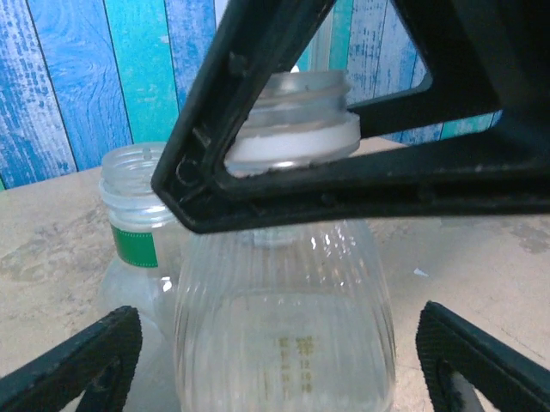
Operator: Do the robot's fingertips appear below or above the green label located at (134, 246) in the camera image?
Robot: below
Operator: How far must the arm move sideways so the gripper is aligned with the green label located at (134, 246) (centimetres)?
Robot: left 6.1 cm
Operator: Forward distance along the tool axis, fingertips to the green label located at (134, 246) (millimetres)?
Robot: 48 mm
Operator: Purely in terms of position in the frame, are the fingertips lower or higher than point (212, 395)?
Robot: higher
